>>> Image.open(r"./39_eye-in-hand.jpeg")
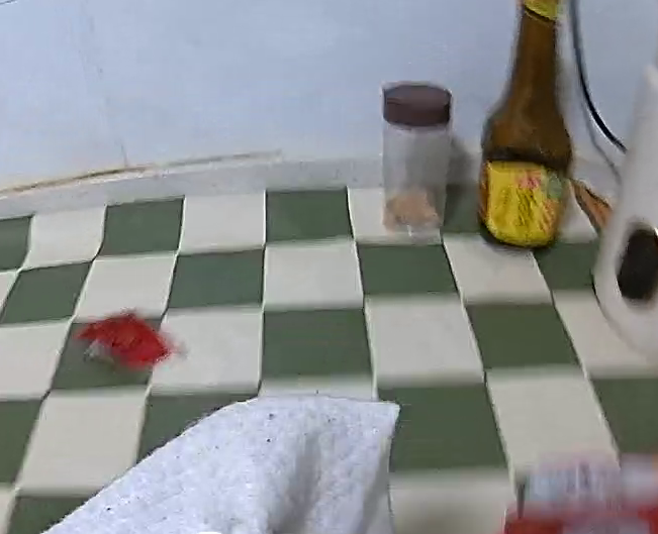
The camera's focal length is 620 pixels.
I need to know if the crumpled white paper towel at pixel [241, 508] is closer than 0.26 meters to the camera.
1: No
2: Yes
2: Yes
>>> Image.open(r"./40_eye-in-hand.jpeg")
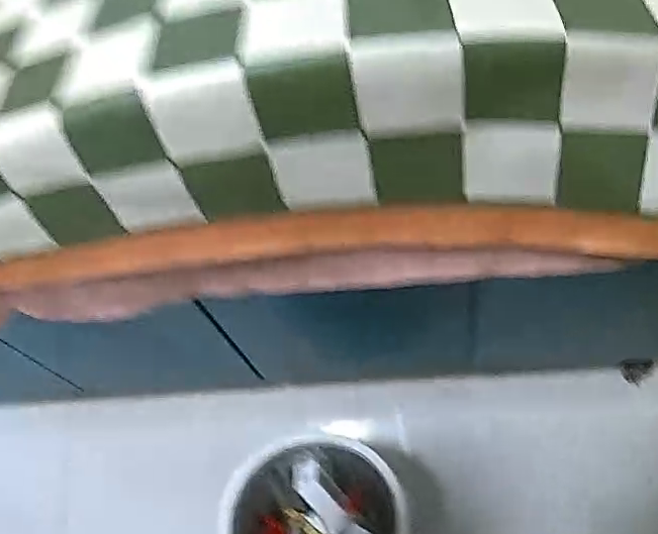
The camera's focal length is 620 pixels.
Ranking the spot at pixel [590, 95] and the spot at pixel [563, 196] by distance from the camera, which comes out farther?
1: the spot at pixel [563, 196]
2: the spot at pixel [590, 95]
1: the spot at pixel [563, 196]
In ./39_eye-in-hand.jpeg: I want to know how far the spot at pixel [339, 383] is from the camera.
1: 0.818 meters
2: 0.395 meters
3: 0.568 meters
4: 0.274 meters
2: 0.395 meters
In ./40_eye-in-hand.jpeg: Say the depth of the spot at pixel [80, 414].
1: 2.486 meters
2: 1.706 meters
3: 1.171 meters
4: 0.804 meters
3: 1.171 meters
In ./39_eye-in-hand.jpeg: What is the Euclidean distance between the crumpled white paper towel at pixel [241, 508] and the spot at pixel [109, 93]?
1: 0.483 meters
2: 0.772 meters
1: 0.483 meters
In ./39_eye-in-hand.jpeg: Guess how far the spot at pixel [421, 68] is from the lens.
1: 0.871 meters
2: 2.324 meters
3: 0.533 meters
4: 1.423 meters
3: 0.533 meters
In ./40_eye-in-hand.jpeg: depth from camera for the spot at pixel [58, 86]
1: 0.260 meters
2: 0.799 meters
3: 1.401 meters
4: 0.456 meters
4: 0.456 meters
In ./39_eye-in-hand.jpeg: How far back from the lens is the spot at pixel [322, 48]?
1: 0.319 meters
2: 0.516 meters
2: 0.516 meters
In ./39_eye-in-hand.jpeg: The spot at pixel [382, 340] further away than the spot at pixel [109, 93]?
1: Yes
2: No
2: No
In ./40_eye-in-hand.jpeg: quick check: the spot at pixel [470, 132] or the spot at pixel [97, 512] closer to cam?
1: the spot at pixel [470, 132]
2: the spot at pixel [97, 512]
1: the spot at pixel [470, 132]
